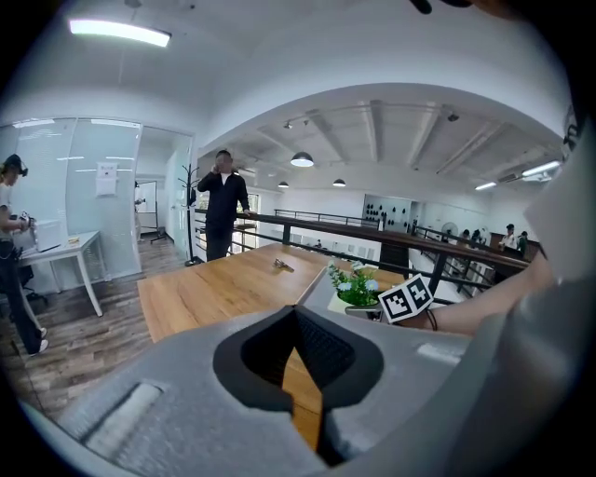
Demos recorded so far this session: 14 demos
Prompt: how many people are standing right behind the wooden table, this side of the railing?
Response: Just one

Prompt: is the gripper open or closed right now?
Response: The gripper is open.

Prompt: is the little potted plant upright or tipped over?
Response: The potted plant is upright.

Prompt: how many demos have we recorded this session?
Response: We've recorded 14 demos this session.

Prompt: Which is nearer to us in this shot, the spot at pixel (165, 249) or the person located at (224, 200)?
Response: The person located at (224, 200).

